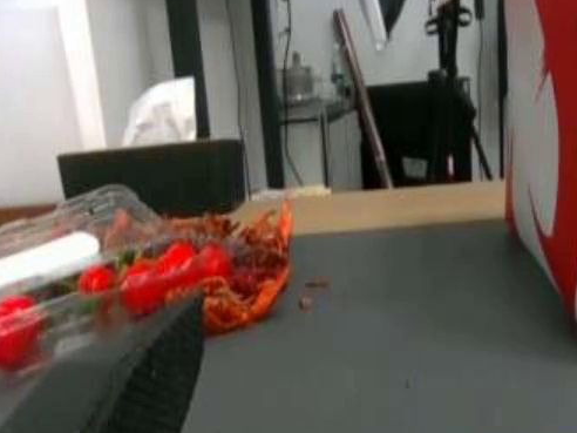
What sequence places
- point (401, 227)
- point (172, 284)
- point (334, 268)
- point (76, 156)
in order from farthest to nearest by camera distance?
point (76, 156), point (401, 227), point (334, 268), point (172, 284)

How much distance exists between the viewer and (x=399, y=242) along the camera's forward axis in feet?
1.814

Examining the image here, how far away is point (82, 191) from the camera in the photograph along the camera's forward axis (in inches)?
32.91

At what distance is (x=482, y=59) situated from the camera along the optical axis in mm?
2607

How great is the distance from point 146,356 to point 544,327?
0.284 meters

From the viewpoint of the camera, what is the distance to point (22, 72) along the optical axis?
918 millimetres

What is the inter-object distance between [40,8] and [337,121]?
5.014 ft

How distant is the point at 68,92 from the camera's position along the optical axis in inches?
35.79

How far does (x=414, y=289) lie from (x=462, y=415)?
17.6cm

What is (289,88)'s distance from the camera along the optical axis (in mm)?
2091

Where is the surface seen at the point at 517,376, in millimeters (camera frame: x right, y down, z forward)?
(117, 61, 272)

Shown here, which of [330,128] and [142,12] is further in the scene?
[330,128]

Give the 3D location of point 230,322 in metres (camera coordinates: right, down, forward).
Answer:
(-0.038, 0.056, 0.404)

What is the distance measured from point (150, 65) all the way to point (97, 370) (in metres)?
1.043

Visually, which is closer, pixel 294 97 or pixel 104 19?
pixel 104 19

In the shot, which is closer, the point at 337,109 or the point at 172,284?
the point at 172,284

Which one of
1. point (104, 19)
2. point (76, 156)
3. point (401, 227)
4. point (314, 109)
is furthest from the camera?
point (314, 109)

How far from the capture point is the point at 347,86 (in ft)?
8.882

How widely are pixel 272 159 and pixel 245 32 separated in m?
0.254

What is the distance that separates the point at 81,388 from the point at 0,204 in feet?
3.167

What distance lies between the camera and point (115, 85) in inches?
38.80

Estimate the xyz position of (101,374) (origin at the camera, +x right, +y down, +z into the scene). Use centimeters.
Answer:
(-2.9, 1.9, 9.4)

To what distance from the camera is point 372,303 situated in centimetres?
41.0
